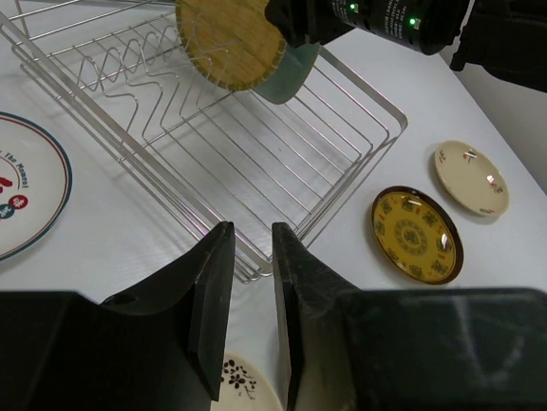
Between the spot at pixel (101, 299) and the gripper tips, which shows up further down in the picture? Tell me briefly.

The spot at pixel (101, 299) is further down in the picture.

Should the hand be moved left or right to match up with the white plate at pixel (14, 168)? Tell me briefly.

I'd say left.

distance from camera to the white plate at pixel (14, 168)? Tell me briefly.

Looks like 15.0 inches.

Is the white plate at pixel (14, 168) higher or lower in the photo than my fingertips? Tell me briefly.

In the photo, the white plate at pixel (14, 168) appears higher than the fingertips.

